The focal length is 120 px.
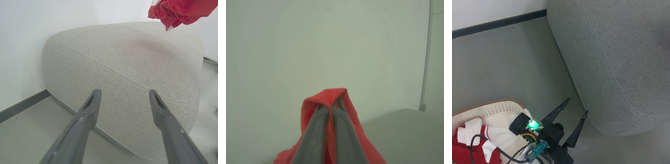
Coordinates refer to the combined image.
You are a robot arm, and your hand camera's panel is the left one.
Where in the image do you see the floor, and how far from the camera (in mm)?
(15, 152), 412 mm

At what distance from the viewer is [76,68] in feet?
1.195

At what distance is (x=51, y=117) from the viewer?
1.760 ft

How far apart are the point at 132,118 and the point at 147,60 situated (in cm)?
17.3

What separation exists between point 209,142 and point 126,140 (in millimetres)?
524

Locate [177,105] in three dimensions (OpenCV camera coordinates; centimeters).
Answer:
(16.3, 5.5, 25.9)

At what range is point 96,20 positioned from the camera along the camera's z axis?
2.145ft

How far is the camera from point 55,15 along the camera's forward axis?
0.481 m

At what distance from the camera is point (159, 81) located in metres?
0.290

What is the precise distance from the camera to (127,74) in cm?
30.7

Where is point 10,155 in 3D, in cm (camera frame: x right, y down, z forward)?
(-32.9, 24.2, 40.3)

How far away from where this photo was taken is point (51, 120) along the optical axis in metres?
0.527

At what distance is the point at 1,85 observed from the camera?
0.441 metres

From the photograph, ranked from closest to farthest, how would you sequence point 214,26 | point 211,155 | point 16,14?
point 16,14 < point 211,155 < point 214,26

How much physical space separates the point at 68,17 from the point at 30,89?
34.2 cm

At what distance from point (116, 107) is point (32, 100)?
0.438 m

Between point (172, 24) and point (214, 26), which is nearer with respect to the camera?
point (172, 24)
